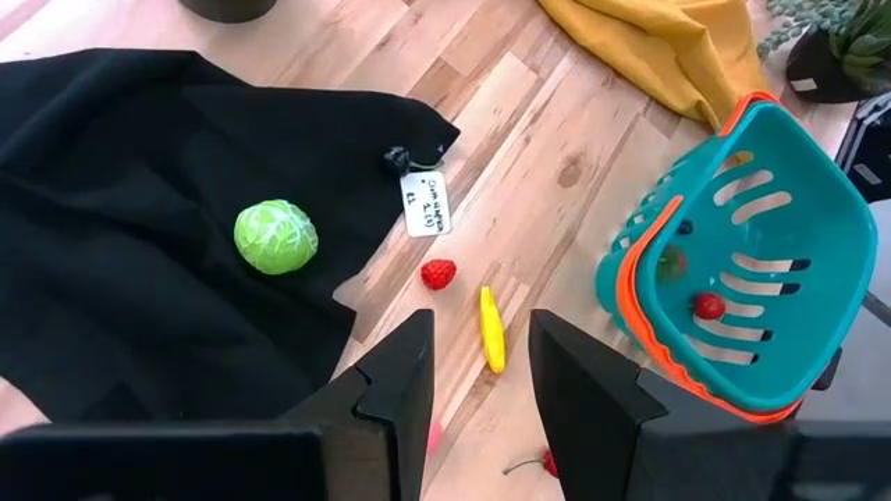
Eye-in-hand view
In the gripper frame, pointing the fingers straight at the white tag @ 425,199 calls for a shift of 1.2 in left and 1.0 in down.
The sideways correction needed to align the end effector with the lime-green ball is 4.7 in left.
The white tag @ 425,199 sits 10.1 in from the gripper's fingertips.
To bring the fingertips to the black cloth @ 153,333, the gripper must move 7.5 in left, 3.2 in down and 5.6 in forward.
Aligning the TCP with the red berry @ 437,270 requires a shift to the left.
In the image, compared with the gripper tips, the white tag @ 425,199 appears higher.
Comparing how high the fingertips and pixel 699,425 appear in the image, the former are higher.
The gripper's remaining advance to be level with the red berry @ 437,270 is 8.5 in.
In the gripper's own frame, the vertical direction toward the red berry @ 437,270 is down.
